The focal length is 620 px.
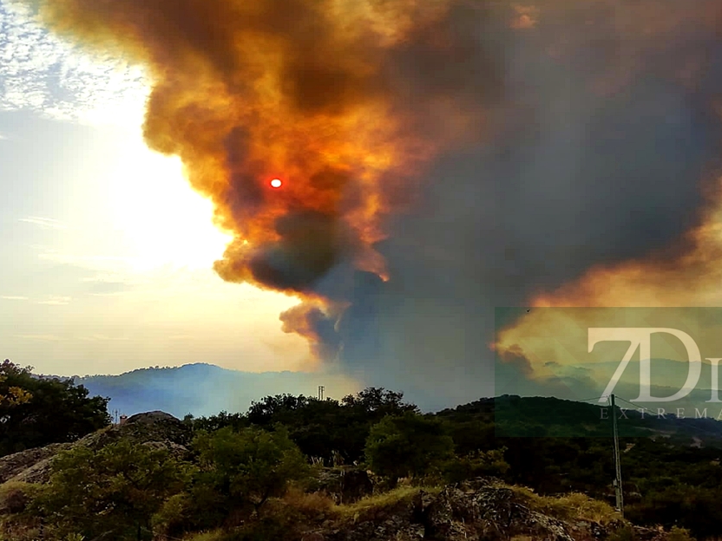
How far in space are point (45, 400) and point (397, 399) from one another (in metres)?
32.7

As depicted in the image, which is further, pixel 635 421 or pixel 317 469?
pixel 635 421

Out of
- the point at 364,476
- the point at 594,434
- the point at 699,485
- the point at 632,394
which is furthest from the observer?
the point at 594,434

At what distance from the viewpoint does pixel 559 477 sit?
4046 centimetres

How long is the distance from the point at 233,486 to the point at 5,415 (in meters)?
32.2

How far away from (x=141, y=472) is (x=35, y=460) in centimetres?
1818

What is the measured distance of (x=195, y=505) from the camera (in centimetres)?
2327

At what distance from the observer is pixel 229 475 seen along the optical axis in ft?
75.7

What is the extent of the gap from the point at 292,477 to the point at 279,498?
5.74 feet

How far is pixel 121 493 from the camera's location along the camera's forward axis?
18.7 m

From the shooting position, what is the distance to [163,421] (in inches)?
1417

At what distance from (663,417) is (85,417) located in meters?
53.0

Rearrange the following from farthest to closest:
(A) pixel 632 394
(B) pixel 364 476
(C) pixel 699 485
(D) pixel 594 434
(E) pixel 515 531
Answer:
(D) pixel 594 434 > (A) pixel 632 394 > (C) pixel 699 485 > (B) pixel 364 476 > (E) pixel 515 531

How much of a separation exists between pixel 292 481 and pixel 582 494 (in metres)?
14.7

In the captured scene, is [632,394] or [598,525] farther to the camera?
[632,394]

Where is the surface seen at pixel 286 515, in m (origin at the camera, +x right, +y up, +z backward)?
(-2.73, -9.15, -23.22)

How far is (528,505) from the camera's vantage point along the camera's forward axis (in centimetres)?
2448

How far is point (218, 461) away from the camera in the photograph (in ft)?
76.9

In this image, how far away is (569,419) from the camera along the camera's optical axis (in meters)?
63.7

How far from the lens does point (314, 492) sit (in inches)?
1059

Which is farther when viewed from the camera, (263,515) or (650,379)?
(650,379)

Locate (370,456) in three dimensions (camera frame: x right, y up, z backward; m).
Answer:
(0.49, -9.25, -30.59)

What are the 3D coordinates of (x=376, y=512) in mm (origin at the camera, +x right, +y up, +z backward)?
(612, -9346, -23717)
